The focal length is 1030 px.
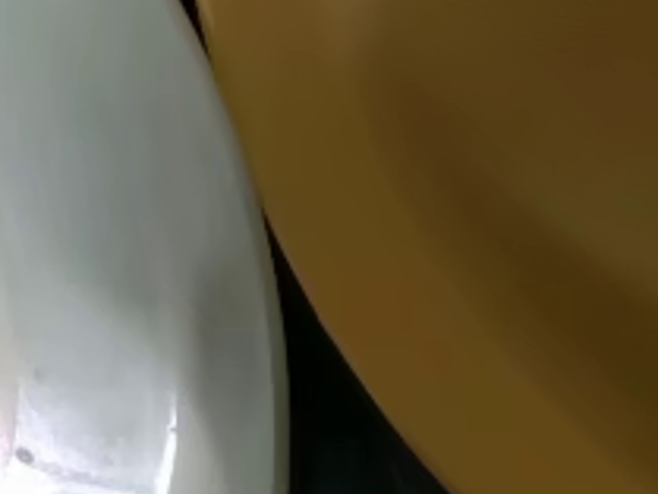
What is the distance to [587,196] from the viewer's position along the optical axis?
0.353 ft

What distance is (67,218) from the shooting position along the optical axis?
0.371 feet

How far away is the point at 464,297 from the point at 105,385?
42 millimetres

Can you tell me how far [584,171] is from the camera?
0.107 meters

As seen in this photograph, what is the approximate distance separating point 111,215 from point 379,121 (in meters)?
0.031

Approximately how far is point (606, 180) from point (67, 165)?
0.057 m

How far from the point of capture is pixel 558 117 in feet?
0.350

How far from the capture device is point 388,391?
0.099m

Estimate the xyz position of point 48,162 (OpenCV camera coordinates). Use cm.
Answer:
(-3.2, -1.0, 11.2)

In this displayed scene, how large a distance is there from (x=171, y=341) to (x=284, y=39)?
0.035 m

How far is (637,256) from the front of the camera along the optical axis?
108mm

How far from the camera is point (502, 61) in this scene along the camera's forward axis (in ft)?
0.348

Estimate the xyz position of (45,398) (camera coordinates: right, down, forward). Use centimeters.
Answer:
(-3.3, 1.8, 11.7)

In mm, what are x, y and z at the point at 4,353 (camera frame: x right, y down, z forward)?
(-38, 13, 117)

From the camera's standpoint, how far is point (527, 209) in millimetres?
108

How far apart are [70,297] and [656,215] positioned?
63mm

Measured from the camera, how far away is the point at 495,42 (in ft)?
0.347
